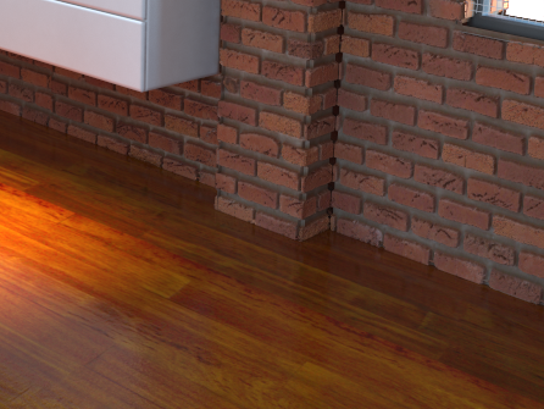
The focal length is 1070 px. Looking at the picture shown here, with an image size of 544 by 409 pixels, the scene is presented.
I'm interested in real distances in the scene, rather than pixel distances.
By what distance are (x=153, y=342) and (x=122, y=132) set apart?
1.36 meters

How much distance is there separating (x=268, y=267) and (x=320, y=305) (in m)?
0.25

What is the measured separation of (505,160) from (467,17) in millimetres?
391

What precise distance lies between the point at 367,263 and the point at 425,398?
0.69m

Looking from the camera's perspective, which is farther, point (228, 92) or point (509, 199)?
point (228, 92)

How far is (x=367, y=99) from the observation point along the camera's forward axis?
10.1 ft

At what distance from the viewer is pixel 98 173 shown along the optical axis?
3.65 m

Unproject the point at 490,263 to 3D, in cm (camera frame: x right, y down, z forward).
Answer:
(59, 15, 295)

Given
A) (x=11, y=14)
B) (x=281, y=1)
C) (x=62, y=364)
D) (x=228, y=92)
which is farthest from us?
(x=11, y=14)

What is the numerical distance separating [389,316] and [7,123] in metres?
1.96

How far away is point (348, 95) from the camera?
10.2 feet

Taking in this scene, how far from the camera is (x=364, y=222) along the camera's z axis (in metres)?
3.21

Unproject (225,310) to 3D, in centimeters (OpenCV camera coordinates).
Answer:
(-12, 26, 278)

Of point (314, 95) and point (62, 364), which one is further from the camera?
point (314, 95)

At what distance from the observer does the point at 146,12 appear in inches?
122

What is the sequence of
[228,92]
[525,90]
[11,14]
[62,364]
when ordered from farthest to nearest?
1. [11,14]
2. [228,92]
3. [525,90]
4. [62,364]

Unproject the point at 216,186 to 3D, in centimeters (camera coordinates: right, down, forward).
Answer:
(-17, -6, 337)

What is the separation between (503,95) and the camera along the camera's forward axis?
9.14 feet

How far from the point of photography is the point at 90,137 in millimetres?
3945

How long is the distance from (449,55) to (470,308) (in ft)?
2.17

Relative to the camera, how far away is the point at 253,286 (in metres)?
2.91

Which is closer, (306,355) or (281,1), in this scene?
(306,355)

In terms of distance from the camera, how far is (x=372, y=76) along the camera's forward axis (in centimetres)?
303
